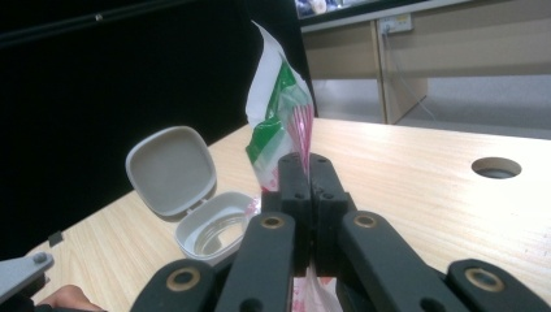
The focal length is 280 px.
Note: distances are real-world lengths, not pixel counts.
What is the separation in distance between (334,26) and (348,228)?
200.9 cm

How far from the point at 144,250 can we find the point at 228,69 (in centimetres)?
102.6

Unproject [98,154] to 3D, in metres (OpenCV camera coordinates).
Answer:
(-0.641, -0.007, 1.016)

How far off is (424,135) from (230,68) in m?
1.008

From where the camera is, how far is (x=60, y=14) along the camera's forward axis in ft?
3.073

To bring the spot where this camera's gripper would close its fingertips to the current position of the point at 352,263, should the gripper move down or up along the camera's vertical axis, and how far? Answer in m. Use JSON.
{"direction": "down", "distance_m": 0.018}

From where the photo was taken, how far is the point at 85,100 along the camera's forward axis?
96.8 centimetres

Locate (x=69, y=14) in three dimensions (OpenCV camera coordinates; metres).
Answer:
(-0.697, -0.478, 0.950)

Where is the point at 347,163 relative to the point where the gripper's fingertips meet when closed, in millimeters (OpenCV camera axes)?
(109, 5, 347)

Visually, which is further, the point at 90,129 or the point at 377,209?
the point at 90,129

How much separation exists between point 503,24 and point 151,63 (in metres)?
1.562

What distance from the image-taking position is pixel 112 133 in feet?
3.402

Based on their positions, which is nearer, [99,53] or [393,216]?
[393,216]

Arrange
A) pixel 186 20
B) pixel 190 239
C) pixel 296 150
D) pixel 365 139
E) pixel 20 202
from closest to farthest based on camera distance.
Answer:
pixel 296 150
pixel 190 239
pixel 365 139
pixel 20 202
pixel 186 20

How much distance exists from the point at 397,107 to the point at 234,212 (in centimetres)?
193.7

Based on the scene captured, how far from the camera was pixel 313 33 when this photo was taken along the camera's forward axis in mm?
1980

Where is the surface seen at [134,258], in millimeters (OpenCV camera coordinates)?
(-200, 145, 400)

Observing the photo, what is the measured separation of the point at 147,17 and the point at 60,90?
40.6 centimetres

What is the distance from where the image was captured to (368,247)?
0.061 m

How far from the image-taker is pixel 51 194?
94.9 cm

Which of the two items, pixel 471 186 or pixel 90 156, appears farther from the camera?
pixel 90 156

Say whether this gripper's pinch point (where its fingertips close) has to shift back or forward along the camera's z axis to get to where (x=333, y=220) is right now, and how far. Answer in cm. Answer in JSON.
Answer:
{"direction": "back", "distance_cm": 3.4}

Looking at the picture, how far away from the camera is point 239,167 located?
55.0cm

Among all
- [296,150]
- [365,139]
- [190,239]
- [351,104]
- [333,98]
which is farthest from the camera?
[333,98]

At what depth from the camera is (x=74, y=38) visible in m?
0.936

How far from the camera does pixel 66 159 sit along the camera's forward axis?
961mm

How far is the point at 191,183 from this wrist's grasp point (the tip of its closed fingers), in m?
0.191
